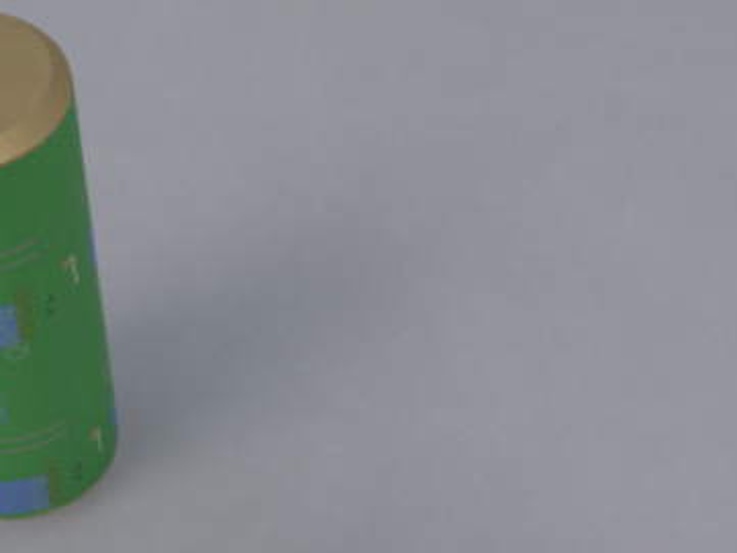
How far is the spot at pixel 211,111 located from the spot at pixel 160,368, in inches? Answer: ~4.1 inches
Is the spot at pixel 68,101 at a shallower depth than the spot at pixel 211,111? Yes or no? Answer: Yes
Is the spot at pixel 62,170 further away from the camera than the spot at pixel 160,368? Yes or no? Answer: No
What depth does the camera see the spot at pixel 21,235 at, in inches? Answer: ~17.3 inches
Between the spot at pixel 21,235 and the spot at pixel 52,451, how far is it, in inches? Answer: ~3.1 inches
Does the gap between the lens and the spot at pixel 52,451 exceed 26 inches? Yes or no? Answer: No
What's the distance to the spot at pixel 15,94 from the camera position, in inches? Answer: ~16.9 inches
Give me the direct distance from the spot at pixel 68,101 to the spot at pixel 62,170. Answer in inches. Answer: ~0.6 inches
